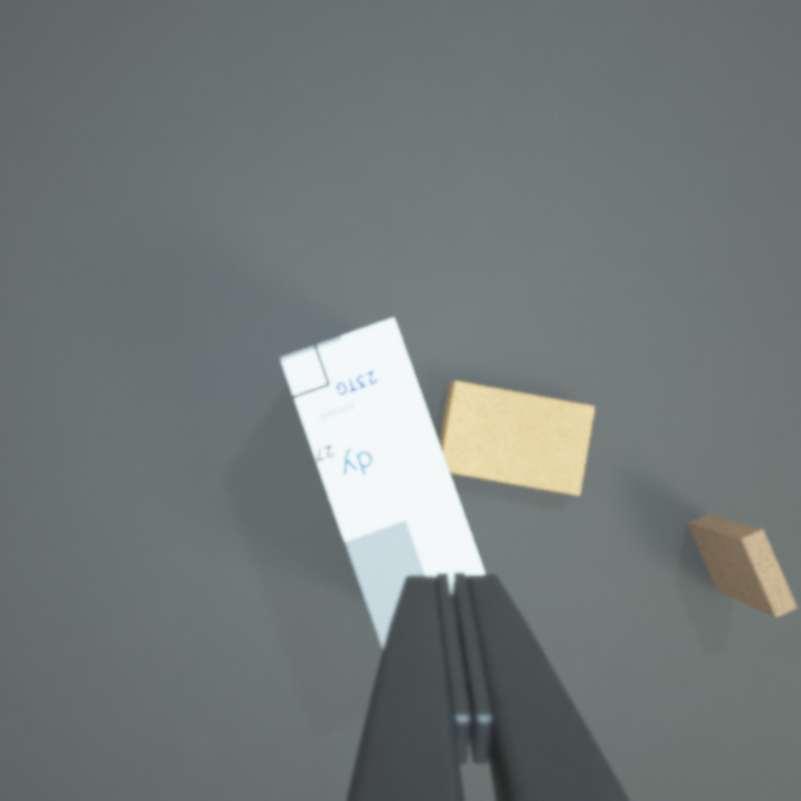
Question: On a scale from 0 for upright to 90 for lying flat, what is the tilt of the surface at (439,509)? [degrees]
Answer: 90

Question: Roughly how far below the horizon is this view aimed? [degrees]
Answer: 85

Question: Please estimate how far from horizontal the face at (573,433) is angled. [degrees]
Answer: 0

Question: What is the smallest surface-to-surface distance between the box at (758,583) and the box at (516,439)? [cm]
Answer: 9

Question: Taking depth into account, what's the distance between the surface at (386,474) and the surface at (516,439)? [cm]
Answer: 14

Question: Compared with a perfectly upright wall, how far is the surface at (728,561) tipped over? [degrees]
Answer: 0

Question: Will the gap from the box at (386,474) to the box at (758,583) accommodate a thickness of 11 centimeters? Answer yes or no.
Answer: Yes.

